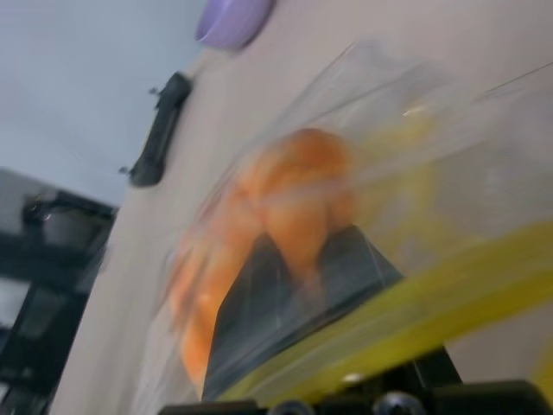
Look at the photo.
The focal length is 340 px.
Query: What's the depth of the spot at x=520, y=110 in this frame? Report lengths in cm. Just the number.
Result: 13.4
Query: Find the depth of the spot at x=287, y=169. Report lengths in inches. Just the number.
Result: 6.8
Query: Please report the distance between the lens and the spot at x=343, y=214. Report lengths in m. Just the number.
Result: 0.134
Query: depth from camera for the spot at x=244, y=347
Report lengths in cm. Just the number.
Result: 9.9
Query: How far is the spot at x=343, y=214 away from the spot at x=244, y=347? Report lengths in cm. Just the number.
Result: 6.3
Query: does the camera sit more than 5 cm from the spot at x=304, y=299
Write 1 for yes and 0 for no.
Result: 1
